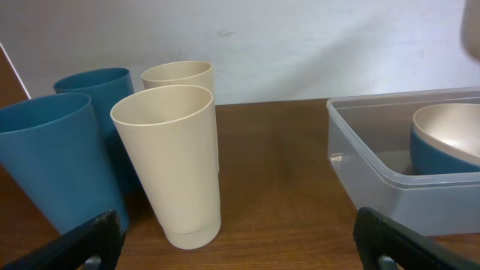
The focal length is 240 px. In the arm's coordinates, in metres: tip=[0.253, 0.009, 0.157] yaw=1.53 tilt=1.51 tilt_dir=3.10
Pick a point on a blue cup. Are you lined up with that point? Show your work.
Blue cup: at (54, 157)
Spot straight below the gripper: below the picture
Error right in the picture ≈ -0.165 m
Error up in the picture ≈ 0.107 m
Picture right, in the arm's axes = (cos(yaw), sin(yaw)) = (cos(1.53), sin(1.53)) = (0.041, 0.999)
Picture up, in the arm's axes = (-sin(yaw), cos(yaw)) = (-0.999, 0.041)
Move = error right * picture right + error up * picture up = -0.165 * (0.041, 0.999) + 0.107 * (-0.999, 0.041) = (-0.114, -0.160) m
Target = tip + move = (0.253, 0.009) + (-0.114, -0.160) = (0.139, -0.151) m
Length of the move = sqrt((-0.114)^2 + (-0.160)^2) = 0.196 m
Lined up (within 0.02 m)? 0.196 >= 0.02, so no
